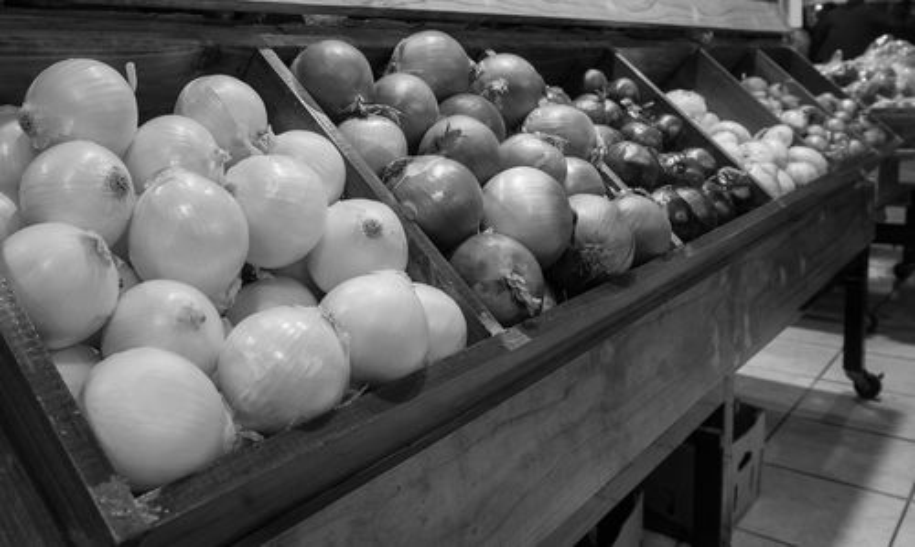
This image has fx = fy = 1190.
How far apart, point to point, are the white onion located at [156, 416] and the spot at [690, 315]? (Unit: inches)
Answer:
Straight line: 21.0 in.
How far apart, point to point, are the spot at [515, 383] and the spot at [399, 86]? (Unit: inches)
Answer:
Straight line: 11.9 in.
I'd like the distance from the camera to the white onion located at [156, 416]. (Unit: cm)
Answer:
74.1 cm.
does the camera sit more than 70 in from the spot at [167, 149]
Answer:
no
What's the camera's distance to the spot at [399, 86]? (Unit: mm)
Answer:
Depth: 1038 mm.
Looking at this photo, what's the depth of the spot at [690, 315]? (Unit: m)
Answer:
I'd estimate 1.090 m.
